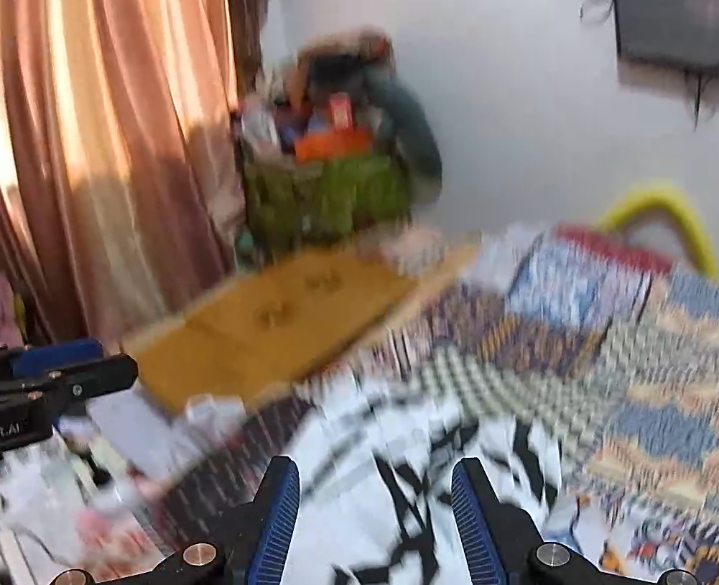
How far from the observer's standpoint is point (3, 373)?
0.18 metres

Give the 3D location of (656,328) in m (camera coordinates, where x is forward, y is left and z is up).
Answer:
(0.562, -0.447, -0.037)

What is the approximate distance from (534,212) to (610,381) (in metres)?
1.19

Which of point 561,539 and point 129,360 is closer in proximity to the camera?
point 129,360

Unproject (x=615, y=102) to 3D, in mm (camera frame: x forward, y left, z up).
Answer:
(1183, -812, 656)

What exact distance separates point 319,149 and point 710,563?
1557 millimetres

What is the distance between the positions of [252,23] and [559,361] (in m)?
2.00

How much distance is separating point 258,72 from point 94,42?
2.651 feet

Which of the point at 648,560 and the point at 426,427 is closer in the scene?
the point at 648,560

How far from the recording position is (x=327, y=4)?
1726 millimetres

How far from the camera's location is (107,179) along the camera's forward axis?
1408 mm

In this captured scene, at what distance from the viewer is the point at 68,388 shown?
0.525ft

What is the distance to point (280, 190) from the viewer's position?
1.71 metres

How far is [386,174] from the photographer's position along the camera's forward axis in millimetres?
1699

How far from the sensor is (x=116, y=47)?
1.33 m

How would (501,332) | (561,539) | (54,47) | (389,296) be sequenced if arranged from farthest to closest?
(54,47), (389,296), (501,332), (561,539)

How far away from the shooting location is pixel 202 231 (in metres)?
1.69

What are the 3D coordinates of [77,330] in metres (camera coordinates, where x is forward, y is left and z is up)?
(1.394, 1.034, -0.101)

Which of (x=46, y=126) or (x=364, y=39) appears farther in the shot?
(x=364, y=39)

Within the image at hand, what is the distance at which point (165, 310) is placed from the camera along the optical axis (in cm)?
160.7

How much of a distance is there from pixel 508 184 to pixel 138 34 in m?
1.54

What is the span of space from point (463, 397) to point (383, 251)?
0.60 meters

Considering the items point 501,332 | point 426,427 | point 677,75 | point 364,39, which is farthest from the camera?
point 364,39
